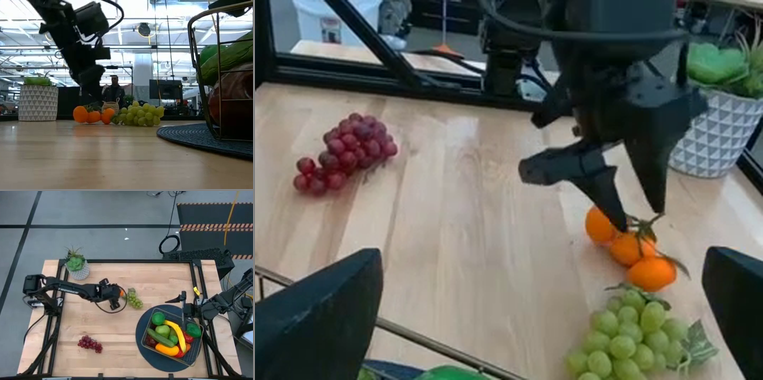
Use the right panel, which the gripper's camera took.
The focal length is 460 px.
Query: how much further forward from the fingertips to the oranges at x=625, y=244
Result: 315 millimetres
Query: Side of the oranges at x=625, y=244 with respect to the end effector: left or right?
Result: right
